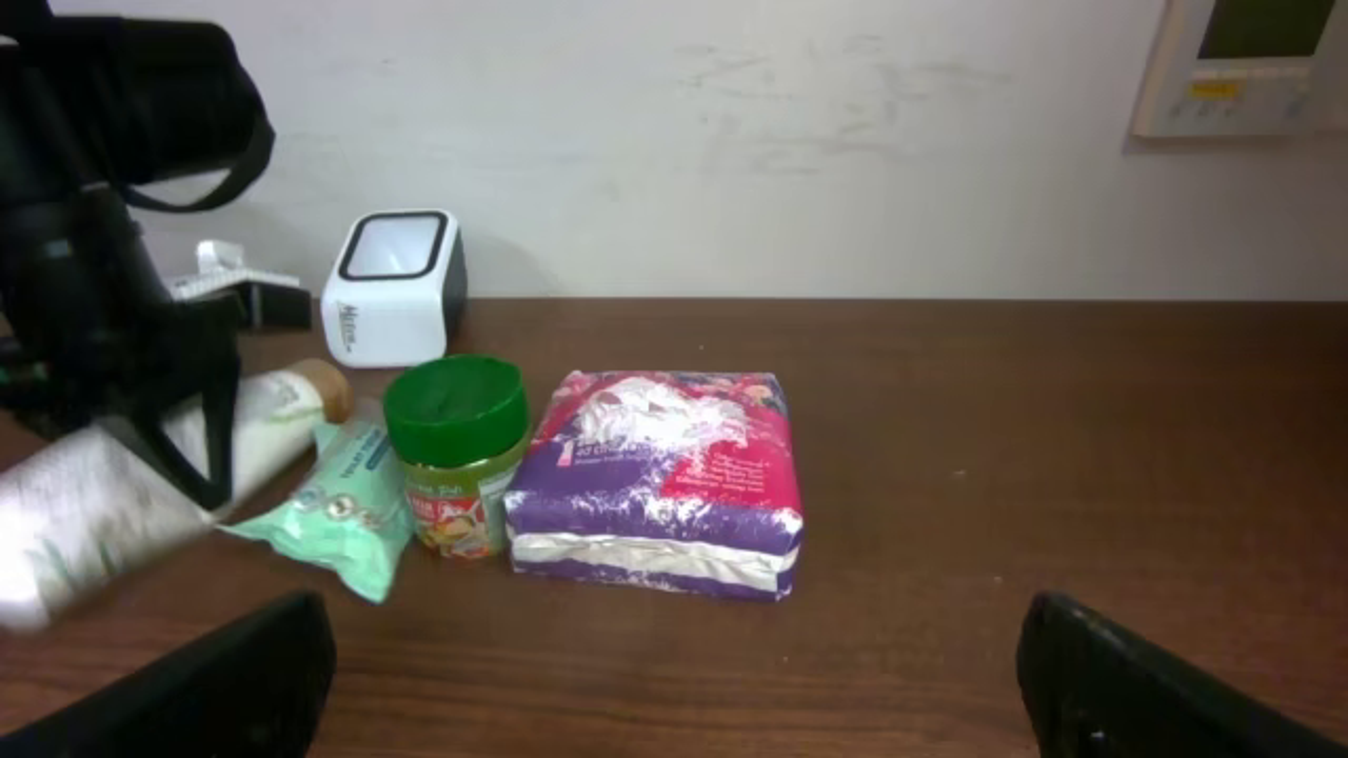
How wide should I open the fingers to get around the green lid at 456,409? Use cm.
6.1 cm.
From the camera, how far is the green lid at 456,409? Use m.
0.308 m.
